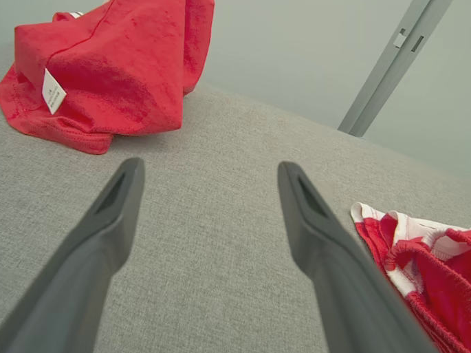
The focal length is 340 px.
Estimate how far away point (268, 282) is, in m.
0.22
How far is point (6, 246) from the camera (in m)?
0.20
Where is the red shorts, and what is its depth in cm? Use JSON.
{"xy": [455, 287], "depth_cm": 21.4}
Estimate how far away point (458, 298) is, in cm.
21.3
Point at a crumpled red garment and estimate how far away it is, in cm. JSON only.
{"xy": [111, 61], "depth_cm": 26.3}
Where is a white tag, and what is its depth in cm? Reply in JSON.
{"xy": [54, 91], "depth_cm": 26.3}
